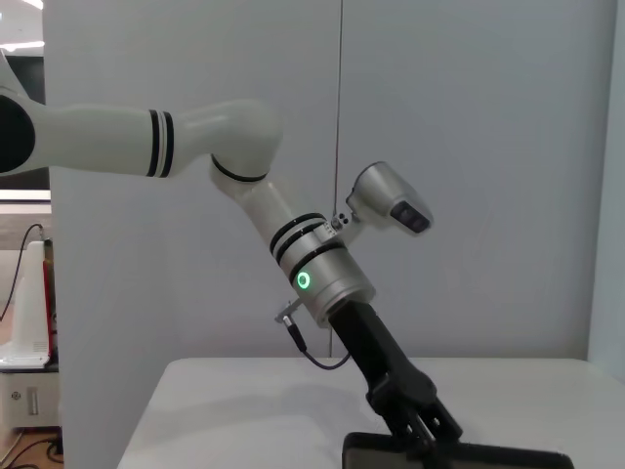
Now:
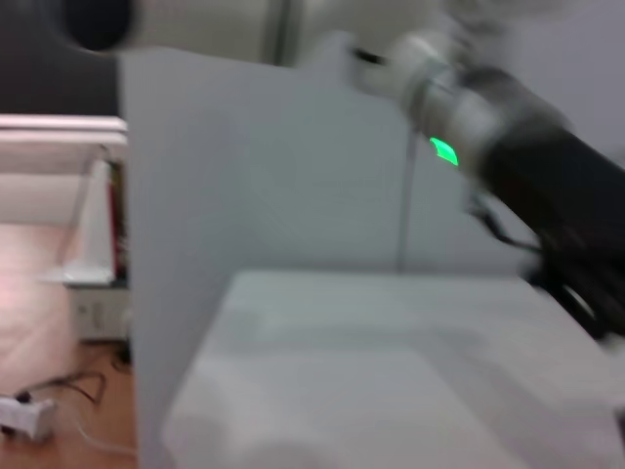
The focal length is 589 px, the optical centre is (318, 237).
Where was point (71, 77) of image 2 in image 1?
hidden
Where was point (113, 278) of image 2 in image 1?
[48, 362]
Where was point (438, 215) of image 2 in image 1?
hidden
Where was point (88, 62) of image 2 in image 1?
hidden
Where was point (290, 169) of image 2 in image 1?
[220, 256]
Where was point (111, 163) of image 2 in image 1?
[47, 242]
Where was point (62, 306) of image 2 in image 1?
out of view
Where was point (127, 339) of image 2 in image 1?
[60, 428]
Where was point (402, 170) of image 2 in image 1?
hidden
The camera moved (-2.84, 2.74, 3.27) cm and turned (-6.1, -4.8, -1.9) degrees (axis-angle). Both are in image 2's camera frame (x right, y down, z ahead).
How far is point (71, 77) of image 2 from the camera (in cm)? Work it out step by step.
In image 1: hidden, so can't triangulate
Estimated depth ≈ 488.3 cm
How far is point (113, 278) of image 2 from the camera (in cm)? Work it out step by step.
In image 1: (48, 362)
Lens distortion: small
Without the rotation = (48, 362) rotated by (6.1, 4.8, 1.9) degrees = (107, 287)
Shift in y = 287 - 278 = 9 px, too small to triangulate
Estimated depth ≈ 207.7 cm
